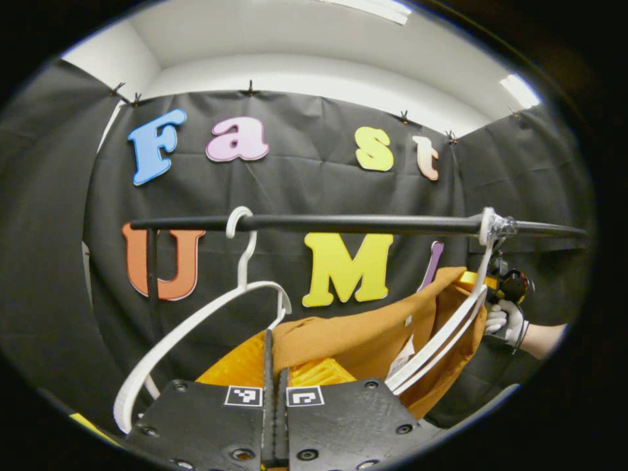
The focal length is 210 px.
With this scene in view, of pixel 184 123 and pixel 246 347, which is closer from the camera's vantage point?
pixel 246 347

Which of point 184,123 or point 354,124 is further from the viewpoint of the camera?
point 354,124

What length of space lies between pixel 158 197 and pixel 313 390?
0.67 meters

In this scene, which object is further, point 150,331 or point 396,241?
point 396,241

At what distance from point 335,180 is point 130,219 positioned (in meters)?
0.68

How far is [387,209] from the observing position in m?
0.75

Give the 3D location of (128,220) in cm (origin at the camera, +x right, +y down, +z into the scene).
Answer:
(-56.7, -6.0, 46.6)

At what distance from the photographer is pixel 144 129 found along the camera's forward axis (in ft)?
1.54

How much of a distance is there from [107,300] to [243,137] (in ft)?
2.59

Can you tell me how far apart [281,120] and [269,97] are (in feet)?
0.48

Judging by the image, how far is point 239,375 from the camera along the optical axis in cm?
7.3

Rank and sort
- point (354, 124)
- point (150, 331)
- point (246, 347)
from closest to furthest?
1. point (246, 347)
2. point (150, 331)
3. point (354, 124)

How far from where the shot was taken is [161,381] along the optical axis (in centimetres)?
45.7

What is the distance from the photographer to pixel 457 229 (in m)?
0.14

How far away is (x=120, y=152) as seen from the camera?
0.44 metres

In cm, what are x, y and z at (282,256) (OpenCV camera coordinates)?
(-9.0, 7.0, 60.8)

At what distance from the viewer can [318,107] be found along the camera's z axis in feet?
2.24

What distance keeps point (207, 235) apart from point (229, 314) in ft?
0.91

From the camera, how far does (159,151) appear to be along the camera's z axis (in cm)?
49.4

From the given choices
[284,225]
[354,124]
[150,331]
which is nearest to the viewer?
[284,225]

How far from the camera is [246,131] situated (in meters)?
0.59

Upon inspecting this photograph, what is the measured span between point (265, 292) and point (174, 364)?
468 millimetres

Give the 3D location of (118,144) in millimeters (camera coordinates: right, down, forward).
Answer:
(-671, -388, 430)
